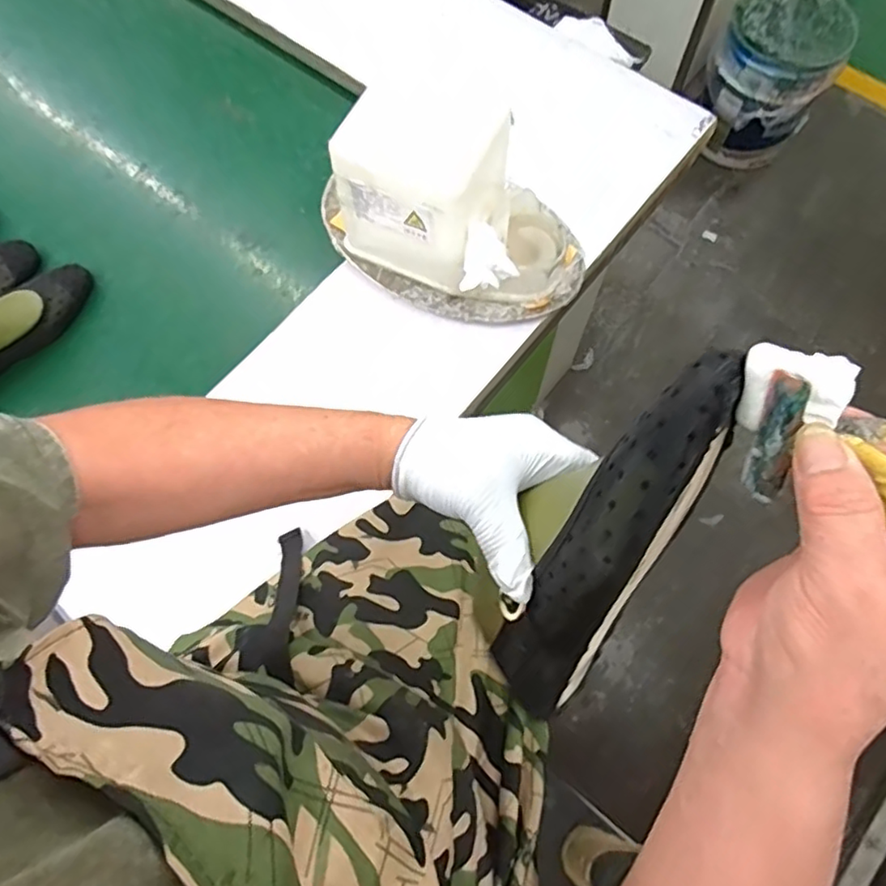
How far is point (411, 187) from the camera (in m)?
0.624
